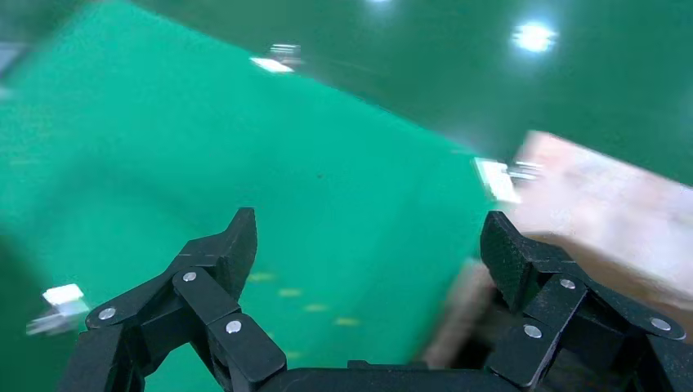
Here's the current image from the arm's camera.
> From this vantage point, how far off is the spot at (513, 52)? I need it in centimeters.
59.1 cm.
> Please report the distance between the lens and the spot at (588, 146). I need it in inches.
20.3 in.
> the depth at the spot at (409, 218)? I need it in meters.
0.545 m.
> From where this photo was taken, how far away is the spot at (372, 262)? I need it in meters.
0.539 m.
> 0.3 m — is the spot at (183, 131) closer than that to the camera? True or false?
False.
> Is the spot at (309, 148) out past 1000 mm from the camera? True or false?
False.
